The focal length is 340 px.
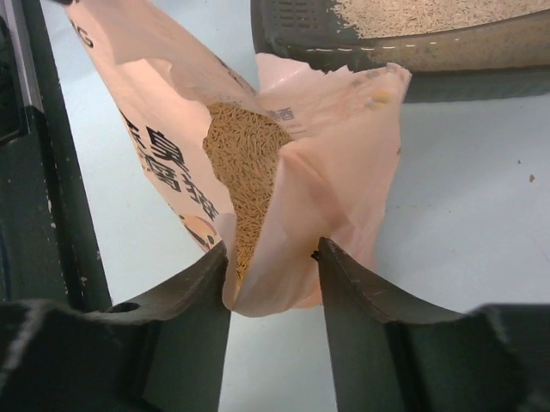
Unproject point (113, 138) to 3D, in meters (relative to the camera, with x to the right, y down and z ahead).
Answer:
(-0.198, -0.083, 0.398)

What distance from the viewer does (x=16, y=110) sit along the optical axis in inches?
16.56

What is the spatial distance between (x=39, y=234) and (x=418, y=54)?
42.5cm

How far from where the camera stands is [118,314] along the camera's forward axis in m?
0.070

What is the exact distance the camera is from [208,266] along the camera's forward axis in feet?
0.355

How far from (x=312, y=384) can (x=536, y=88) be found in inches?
13.65

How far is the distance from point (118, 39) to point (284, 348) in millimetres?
274

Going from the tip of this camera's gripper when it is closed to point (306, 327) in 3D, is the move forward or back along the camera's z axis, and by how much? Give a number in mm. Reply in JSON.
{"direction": "forward", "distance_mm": 156}

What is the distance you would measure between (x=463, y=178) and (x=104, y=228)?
378 mm

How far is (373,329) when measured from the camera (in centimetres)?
6.6

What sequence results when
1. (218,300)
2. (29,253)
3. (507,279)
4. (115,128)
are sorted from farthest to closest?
(115,128), (29,253), (507,279), (218,300)

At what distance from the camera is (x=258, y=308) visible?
0.494 feet

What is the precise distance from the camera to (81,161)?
1.292 ft

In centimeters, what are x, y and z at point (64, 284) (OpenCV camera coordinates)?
(-22.3, 7.9, 34.6)

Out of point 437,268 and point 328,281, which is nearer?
point 328,281

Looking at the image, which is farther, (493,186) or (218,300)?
(493,186)

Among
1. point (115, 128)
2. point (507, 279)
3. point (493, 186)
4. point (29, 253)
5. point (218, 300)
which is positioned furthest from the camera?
point (115, 128)

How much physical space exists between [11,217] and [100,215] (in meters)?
0.105

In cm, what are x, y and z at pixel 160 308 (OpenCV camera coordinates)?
(-2.7, 2.3, 7.5)

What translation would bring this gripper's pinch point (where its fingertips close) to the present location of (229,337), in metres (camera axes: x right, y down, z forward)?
(-0.044, 0.104, 0.162)

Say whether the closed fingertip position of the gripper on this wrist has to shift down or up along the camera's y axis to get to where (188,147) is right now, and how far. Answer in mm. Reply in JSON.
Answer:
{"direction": "up", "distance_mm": 40}

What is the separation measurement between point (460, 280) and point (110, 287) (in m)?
0.339

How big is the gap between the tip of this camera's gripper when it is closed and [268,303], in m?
0.028

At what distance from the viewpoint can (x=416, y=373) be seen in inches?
2.11

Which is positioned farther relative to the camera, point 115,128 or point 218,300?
point 115,128

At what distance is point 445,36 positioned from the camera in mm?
278

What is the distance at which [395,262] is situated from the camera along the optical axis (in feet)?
1.030
